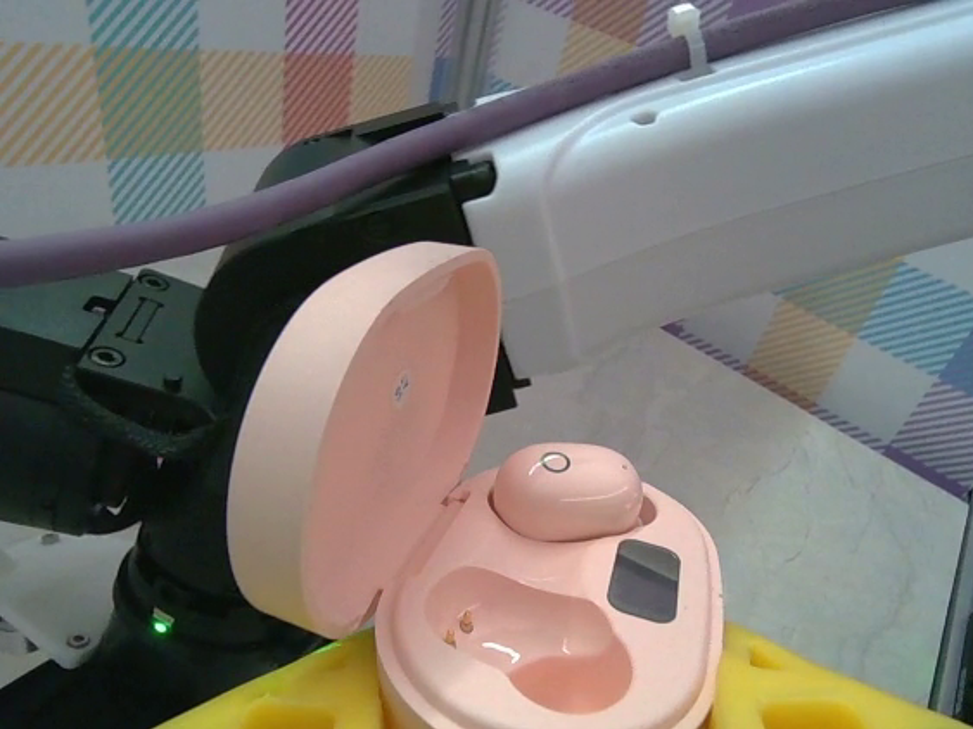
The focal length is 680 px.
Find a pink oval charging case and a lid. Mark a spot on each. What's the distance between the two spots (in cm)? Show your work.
Pink oval charging case: pixel (571, 641), depth ≈ 7.8 cm
Lid: pixel (355, 434), depth ≈ 6.7 cm
Offset across the image ≈ 3.3 cm
Depth offset = 7.8 - 6.7 = 1.1 cm
Distance = sqrt(offset across the image^2 + depth offset^2) = sqrt(3.3^2 + 1.1^2) = 3.5 cm
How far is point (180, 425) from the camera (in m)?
0.17
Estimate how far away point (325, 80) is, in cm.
70.3
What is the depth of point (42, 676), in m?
0.20
